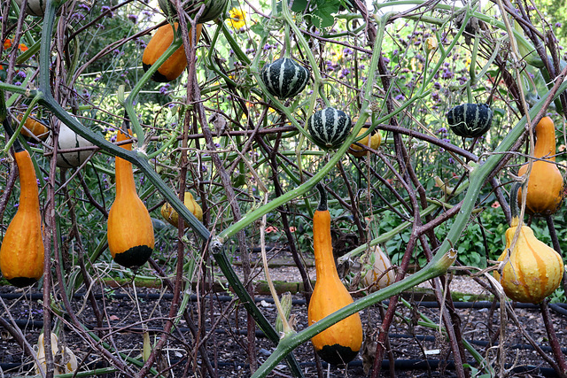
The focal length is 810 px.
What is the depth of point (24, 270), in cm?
97.4
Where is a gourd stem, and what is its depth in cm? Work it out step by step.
Location: (515, 200)
Endpoints: (512, 222), (516, 181)
Size in pixels = sqrt((516 - 512)^2 + (222 - 181)^2) = 41 px
Physical size ≈ 5.1 cm
Distance = focal length * physical size / size in pixels = 810 * 5.1 / 41 = 100.8 cm
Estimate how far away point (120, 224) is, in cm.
99.5
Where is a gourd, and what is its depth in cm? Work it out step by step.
Location: (330, 297)
Endpoints: (318, 185), (341, 364)
Size in pixels = sqrt((341 - 318)^2 + (364 - 185)^2) = 180 px
Physical size ≈ 20.8 cm
Distance = focal length * physical size / size in pixels = 810 * 20.8 / 180 = 93.6 cm
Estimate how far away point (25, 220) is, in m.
0.985
